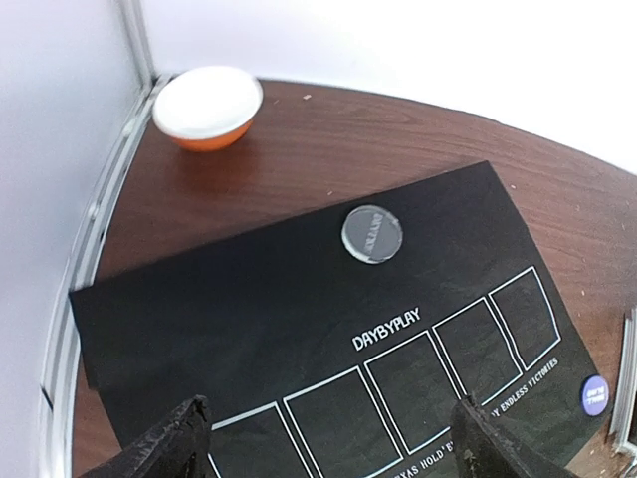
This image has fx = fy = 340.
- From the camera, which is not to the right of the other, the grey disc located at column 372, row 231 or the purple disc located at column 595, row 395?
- The grey disc
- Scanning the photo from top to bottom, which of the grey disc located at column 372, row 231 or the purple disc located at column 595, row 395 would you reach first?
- The grey disc
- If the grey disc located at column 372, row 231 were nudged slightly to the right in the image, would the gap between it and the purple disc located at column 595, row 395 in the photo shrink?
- Yes
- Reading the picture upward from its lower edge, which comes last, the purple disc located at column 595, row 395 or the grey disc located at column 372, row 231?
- The grey disc
